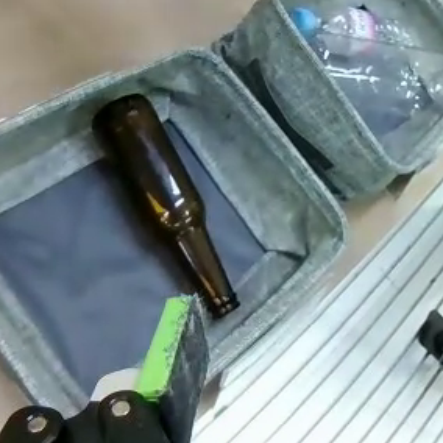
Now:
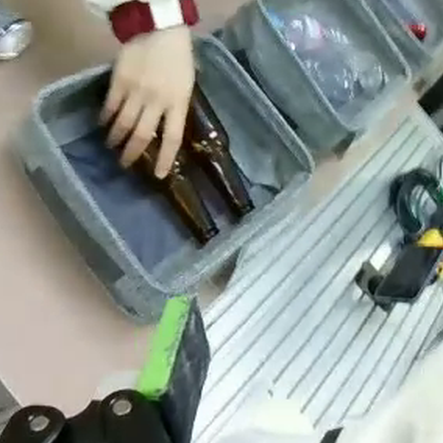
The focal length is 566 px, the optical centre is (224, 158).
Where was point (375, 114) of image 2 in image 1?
[442, 140]
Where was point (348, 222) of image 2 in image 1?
[414, 262]
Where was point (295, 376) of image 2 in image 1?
out of view
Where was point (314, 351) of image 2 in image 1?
[357, 433]
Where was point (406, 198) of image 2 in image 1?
out of view
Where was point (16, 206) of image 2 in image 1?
out of view
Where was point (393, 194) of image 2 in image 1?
out of view
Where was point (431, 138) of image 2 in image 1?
out of view
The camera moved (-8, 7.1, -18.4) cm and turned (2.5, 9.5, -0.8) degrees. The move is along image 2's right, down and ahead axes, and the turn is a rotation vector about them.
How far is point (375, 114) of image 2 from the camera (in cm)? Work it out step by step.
In image 1: (442, 140)
Lens distortion: too large to triangulate
Estimated depth ≈ 77.7 cm
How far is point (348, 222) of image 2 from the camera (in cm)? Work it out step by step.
In image 1: (414, 262)
Lens distortion: too large to triangulate
Estimated depth ≈ 96.5 cm
